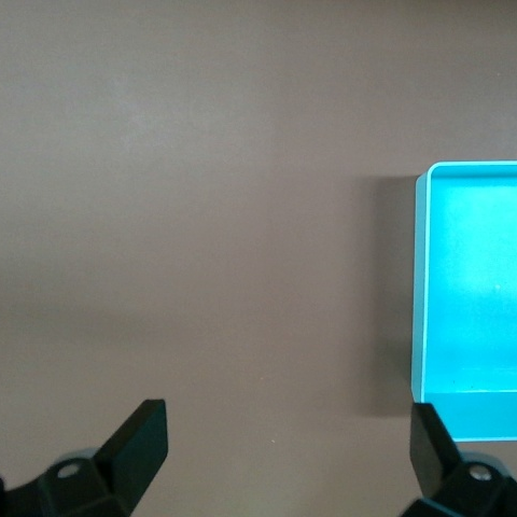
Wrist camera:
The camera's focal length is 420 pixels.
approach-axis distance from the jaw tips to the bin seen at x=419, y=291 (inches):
13
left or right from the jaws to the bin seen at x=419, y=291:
right
